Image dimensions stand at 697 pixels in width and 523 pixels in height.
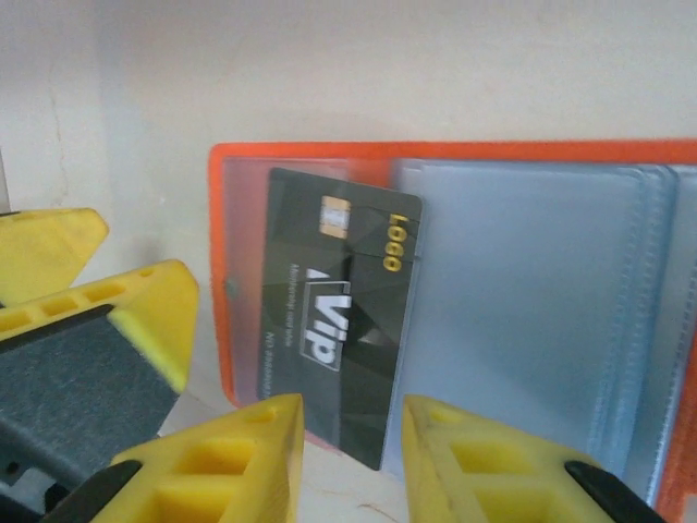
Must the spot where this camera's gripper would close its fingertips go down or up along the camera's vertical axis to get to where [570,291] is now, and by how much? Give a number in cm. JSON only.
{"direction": "up", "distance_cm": 2.7}

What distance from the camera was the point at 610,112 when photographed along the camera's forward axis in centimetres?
8.8

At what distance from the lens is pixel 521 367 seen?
0.106m

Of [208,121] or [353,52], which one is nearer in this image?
[353,52]

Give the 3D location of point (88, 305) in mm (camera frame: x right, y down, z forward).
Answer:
(-68, 12, 113)

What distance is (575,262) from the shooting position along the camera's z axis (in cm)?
9.5

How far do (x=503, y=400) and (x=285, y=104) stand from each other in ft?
0.389

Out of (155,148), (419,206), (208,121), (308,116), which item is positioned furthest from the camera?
(155,148)

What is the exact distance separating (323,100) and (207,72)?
0.233ft

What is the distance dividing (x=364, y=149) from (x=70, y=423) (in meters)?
0.108

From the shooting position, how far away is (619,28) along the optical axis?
0.277ft

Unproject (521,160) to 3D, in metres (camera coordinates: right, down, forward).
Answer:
(0.041, -0.024, 0.101)

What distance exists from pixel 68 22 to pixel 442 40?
28.0cm

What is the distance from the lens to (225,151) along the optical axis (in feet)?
0.591

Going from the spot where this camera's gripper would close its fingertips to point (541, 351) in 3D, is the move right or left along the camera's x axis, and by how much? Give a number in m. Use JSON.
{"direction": "right", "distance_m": 0.045}

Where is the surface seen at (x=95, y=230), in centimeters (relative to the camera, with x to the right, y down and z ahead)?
(-12.4, -1.5, 21.0)

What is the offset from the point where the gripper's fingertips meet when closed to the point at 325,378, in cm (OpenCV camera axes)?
(-0.9, 0.8, 5.7)

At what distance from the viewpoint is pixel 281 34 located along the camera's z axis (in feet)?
0.482

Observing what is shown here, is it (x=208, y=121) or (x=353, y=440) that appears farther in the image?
(x=208, y=121)

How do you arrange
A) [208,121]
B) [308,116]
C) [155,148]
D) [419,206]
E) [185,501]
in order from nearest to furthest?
[185,501], [419,206], [308,116], [208,121], [155,148]

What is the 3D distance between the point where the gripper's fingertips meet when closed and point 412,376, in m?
0.040

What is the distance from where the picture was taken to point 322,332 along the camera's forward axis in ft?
0.483

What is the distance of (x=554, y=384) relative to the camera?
10.0 cm

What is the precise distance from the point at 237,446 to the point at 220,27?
0.528 ft

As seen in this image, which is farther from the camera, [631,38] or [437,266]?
[437,266]

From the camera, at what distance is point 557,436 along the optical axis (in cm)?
10.3

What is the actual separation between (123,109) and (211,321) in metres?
0.133
